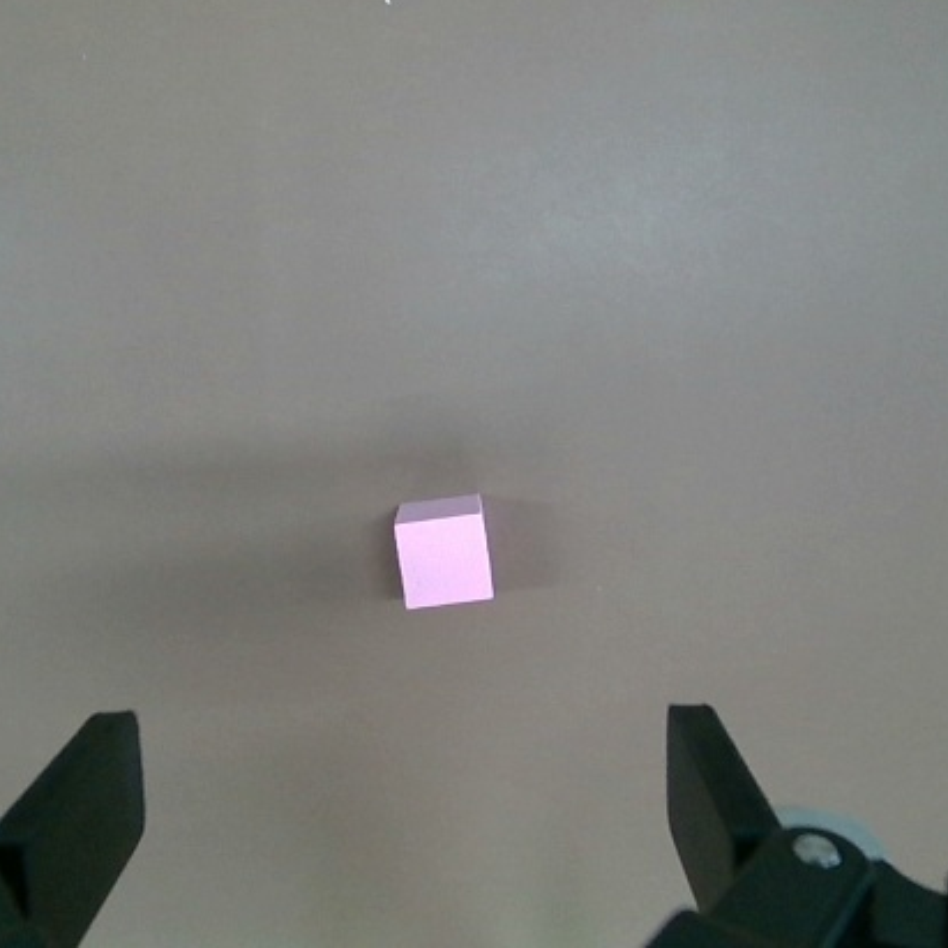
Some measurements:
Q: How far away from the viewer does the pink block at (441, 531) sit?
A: roughly 604 millimetres
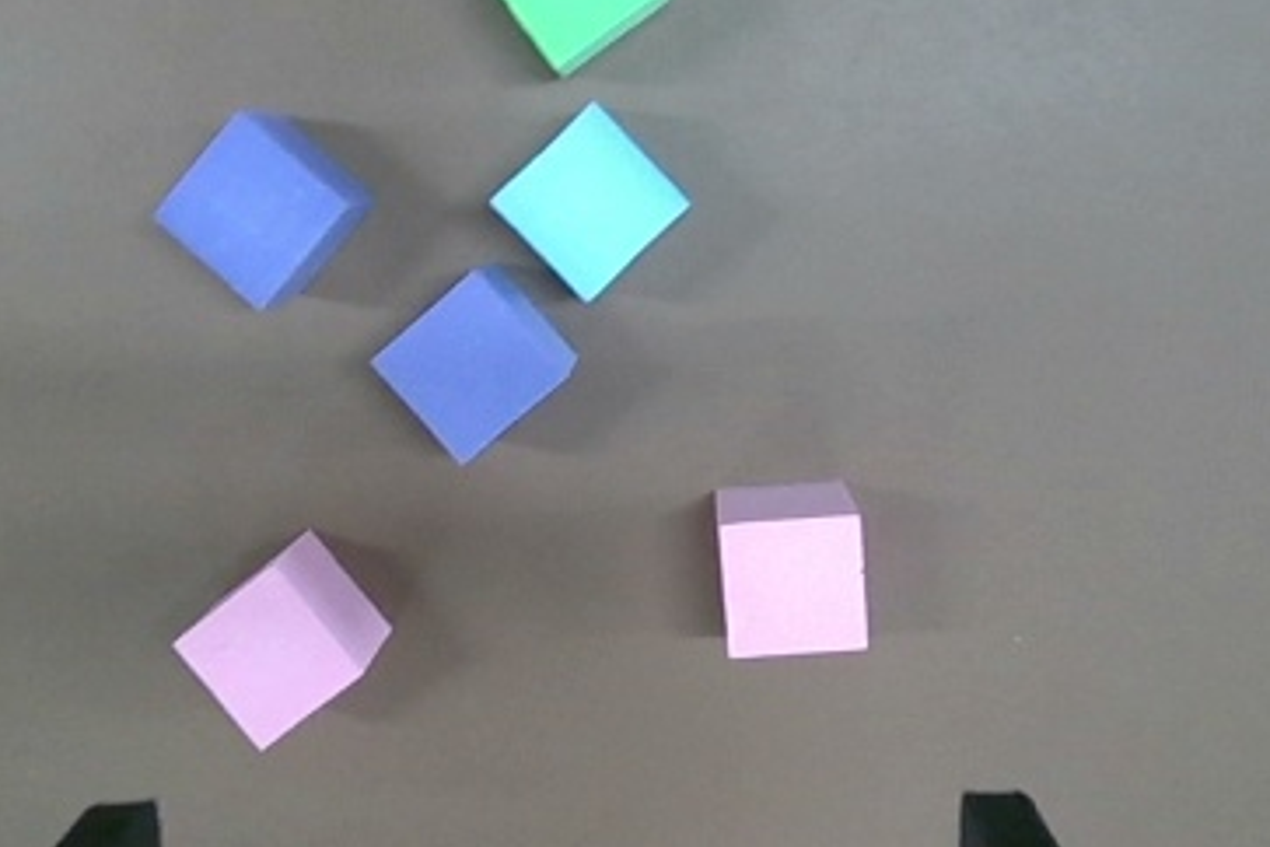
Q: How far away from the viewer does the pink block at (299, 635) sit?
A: roughly 587 millimetres
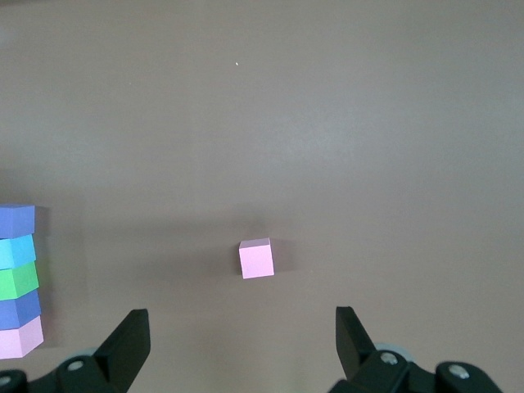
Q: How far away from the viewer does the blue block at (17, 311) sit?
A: roughly 627 millimetres
